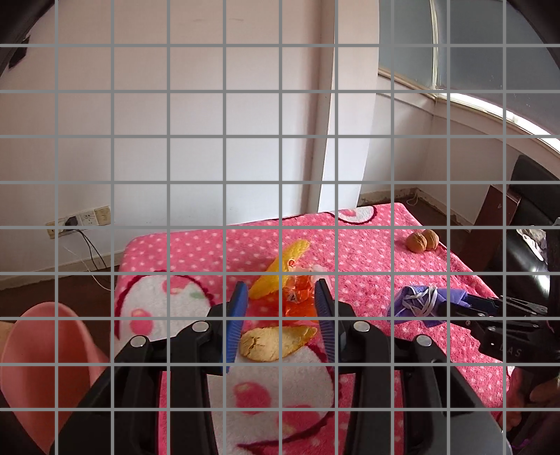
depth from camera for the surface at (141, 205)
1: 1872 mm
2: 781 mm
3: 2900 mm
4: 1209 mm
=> 2
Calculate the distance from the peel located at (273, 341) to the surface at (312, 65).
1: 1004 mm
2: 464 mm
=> 1
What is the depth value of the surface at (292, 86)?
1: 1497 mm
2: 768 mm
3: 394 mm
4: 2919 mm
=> 2
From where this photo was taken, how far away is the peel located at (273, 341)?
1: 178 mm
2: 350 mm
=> 1
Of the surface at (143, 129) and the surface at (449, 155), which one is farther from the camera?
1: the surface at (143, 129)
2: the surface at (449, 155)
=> 2
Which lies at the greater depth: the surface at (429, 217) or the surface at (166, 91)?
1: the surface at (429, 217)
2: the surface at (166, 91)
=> 1
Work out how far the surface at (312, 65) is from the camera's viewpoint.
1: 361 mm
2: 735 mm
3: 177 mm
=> 2
